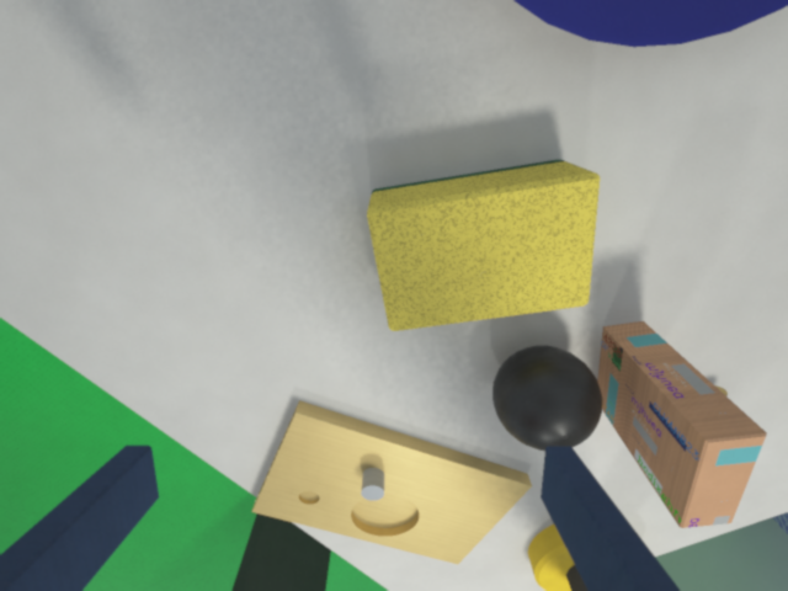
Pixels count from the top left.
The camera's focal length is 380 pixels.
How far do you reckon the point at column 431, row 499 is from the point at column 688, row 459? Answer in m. Approx. 0.174 meters.
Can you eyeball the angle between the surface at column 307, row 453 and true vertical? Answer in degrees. Approx. 90°.
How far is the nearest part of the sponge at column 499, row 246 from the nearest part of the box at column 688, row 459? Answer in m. Approx. 0.048 meters.
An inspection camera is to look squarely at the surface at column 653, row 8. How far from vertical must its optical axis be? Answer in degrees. Approx. 30°.
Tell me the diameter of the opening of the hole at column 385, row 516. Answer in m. Approx. 0.052 meters.
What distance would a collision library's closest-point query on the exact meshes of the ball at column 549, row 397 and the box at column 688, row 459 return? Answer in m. Approx. 0.015 meters.
